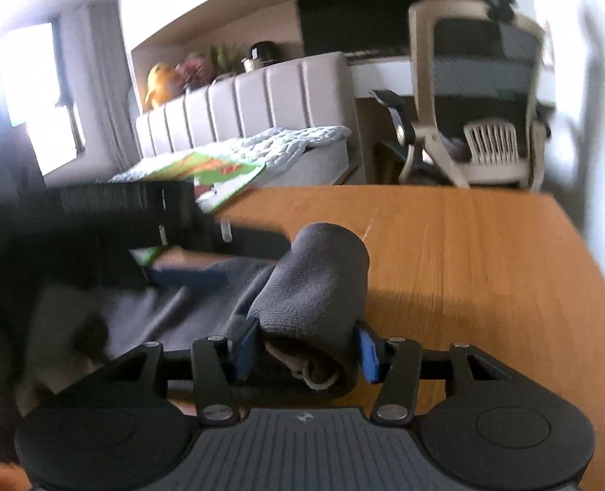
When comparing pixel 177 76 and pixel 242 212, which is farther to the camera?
pixel 177 76

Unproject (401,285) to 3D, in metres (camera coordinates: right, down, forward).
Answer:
(0.085, 0.034, 0.241)

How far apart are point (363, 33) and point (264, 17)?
28.80 inches

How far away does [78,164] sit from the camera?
200.4cm

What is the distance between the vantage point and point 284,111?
49.89 inches

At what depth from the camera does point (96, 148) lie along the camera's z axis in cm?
209.3

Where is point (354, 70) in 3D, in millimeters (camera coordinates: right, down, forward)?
(226, -771, 1125)

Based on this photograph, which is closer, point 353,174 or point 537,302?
point 537,302

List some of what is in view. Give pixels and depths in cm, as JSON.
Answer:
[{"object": "ribbed sofa", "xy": [262, 94], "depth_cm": 126.8}]

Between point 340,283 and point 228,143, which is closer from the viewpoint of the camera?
point 340,283

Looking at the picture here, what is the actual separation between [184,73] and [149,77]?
33.2cm

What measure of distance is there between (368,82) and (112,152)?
7.558 feet

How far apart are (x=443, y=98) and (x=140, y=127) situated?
6.114ft

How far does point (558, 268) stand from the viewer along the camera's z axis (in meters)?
0.21

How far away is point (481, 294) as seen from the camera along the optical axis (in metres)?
0.21

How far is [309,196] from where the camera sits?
18.29 inches

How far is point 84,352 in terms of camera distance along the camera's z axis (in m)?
0.11

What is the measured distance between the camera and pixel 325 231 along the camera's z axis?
0.18m
